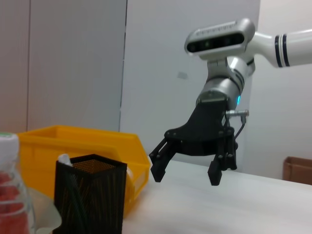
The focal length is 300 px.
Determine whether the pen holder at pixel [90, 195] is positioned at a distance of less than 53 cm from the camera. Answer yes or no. Yes.
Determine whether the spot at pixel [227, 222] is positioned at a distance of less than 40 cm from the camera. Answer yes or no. No.
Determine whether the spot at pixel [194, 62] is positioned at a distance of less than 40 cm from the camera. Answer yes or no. No.
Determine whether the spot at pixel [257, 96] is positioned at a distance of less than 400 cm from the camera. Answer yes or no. Yes.
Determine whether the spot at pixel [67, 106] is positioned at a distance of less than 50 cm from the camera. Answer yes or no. No.
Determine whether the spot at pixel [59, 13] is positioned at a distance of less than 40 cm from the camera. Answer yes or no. No.
